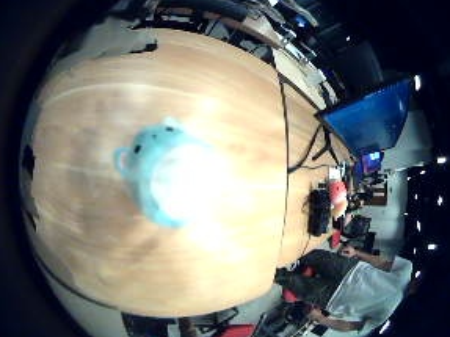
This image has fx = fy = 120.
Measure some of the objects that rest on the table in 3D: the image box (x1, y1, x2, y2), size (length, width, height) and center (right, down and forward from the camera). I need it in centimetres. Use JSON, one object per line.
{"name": "light blue mug", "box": [113, 118, 210, 227], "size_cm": [10.8, 9.3, 8.9], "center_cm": [-7.3, -0.2, 13.4]}

